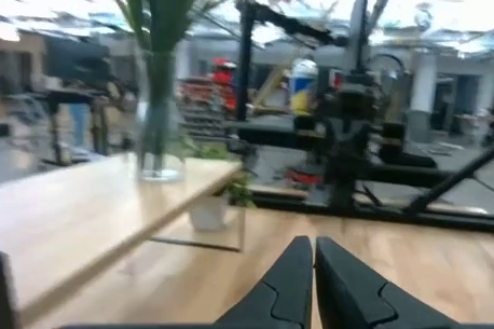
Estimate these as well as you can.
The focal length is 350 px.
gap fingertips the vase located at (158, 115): 44.2 centimeters
